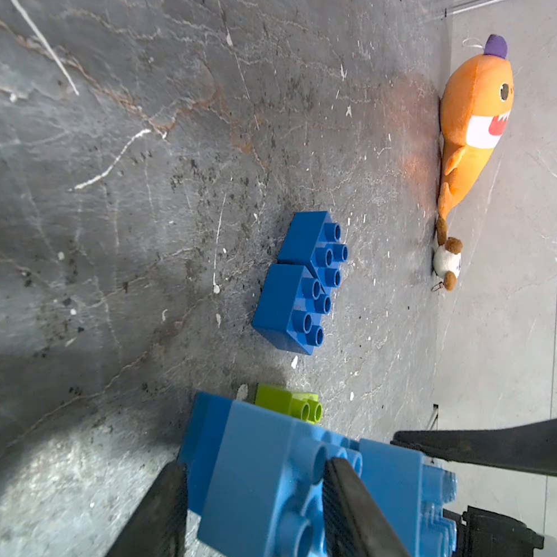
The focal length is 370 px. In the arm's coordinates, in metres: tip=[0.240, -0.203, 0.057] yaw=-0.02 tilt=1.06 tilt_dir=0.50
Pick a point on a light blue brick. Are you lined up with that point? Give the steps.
Light blue brick: pixel (259, 503)
Where the gripper would land if it went straight down: (253, 485)
Gap right in the picture ~ -0.005 m
Gap up in the picture ~ 0.000 m
Picture right, in the arm's axes = (cos(yaw), sin(yaw)) = (cos(-0.02), sin(-0.02)) = (1.000, -0.020)
Picture up, in the arm's axes = (-sin(yaw), cos(yaw)) = (0.020, 1.000)
Move = gap right * picture right + gap up * picture up = -0.005 * (1.000, -0.020) + 0.000 * (0.020, 1.000) = (-0.005, 0.000) m
Target = tip + move = (0.240, -0.203) + (-0.005, 0.000) = (0.235, -0.203) m
Distance to move = sqrt((-0.005)**2 + 0.000**2) = 0.005 m
Lined up (within 0.02 m)? 0.005 < 0.02, so yes
